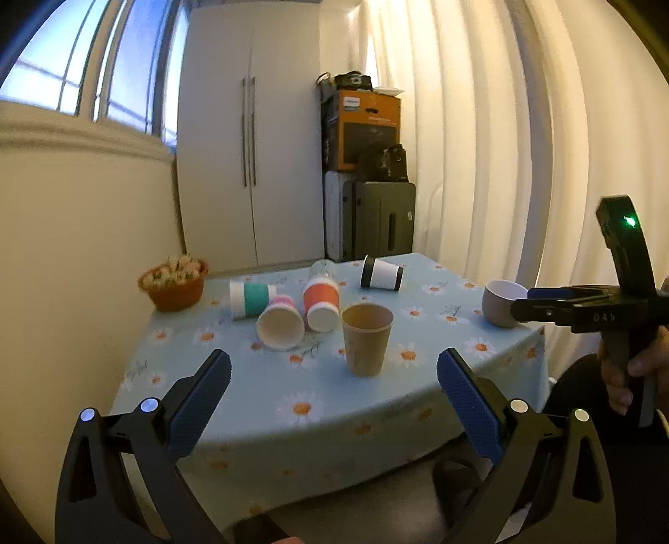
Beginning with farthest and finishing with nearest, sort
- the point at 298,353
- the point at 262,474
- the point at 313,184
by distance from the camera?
the point at 313,184 > the point at 298,353 > the point at 262,474

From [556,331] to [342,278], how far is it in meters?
0.80

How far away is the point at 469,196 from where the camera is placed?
42.66 inches

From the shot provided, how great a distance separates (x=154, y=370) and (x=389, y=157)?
1453 millimetres

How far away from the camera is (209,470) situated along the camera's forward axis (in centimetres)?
24.0

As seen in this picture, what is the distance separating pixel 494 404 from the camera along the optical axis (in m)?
0.07

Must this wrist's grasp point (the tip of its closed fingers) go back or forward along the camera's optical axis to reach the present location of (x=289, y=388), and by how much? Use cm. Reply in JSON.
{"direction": "forward", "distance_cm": 19.0}

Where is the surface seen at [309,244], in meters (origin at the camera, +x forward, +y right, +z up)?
(1.881, -0.202, 0.262)

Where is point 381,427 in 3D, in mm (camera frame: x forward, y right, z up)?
(310, 62, -202)

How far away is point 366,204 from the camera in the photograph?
1361 millimetres

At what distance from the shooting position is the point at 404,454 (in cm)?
38.2

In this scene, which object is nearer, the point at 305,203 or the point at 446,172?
the point at 446,172

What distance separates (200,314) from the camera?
49.1 cm

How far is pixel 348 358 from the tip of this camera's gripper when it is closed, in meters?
0.22

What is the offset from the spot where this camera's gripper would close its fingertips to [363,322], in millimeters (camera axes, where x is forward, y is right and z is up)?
(230, 39, -24)

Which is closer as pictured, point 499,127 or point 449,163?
point 499,127

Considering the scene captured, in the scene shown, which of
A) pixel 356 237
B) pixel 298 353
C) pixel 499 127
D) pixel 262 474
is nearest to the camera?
pixel 262 474

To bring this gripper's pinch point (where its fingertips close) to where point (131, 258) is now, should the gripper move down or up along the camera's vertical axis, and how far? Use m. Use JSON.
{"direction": "up", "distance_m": 0.125}

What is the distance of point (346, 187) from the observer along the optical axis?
1503 mm

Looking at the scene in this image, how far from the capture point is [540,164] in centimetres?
63.3

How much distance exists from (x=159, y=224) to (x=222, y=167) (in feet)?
1.89

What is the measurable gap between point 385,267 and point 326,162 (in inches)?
53.77

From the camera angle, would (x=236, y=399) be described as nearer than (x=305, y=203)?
Yes

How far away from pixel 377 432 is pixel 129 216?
1.14 m

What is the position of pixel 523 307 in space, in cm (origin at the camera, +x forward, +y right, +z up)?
(17.5, 15.6, -2.3)

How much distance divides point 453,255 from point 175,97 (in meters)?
2.03

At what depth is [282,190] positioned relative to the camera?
65.65 inches
